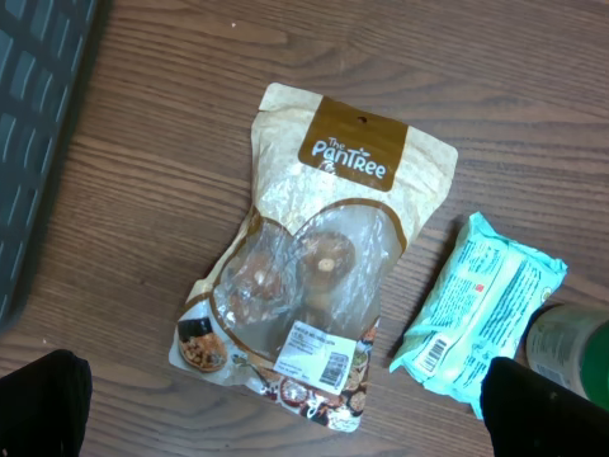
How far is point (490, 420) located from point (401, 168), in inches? Estimated: 8.7in.
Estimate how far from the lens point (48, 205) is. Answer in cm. Approximately 30.3cm.
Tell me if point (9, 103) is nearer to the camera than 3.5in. No
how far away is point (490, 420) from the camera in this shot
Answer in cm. I'd say 9.5cm.
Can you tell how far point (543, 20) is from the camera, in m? The camera is 0.334m from point (543, 20).
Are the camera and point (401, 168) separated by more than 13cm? Yes
